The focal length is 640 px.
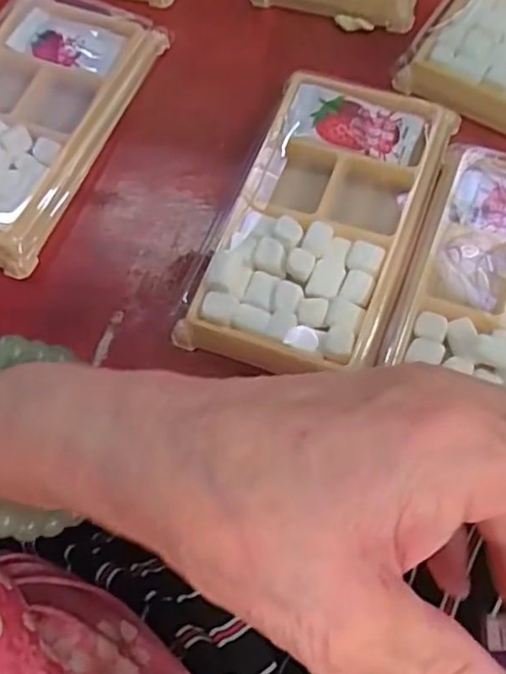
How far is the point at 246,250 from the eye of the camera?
256 millimetres

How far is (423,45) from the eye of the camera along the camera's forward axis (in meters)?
0.284

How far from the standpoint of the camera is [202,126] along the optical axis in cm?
30.5

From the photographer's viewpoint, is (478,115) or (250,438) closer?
(250,438)

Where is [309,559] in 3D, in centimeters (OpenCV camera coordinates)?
(1.2, 4.7, 13.5)

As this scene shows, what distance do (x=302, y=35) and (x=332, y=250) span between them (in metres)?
0.120

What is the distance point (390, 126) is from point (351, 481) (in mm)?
185

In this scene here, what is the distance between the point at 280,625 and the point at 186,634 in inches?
8.01

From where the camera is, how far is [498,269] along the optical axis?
239 mm

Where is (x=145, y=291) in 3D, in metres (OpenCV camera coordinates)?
(-0.045, -0.019, 0.273)

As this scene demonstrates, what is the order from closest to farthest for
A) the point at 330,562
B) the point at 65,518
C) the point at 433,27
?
1. the point at 330,562
2. the point at 65,518
3. the point at 433,27

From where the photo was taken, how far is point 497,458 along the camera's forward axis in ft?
0.444

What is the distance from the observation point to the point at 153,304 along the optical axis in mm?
266

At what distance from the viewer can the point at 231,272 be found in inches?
9.97

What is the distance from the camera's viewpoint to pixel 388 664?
140 millimetres

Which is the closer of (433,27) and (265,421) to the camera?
(265,421)

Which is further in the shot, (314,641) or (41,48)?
(41,48)

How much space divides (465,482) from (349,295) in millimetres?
122

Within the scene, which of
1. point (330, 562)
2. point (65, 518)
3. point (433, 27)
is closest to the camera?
point (330, 562)

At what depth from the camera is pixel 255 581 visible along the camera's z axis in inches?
5.43

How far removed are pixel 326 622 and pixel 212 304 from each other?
141mm

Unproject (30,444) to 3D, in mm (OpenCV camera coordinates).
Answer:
(-53, 26, 160)

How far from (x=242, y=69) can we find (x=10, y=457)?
0.226 metres
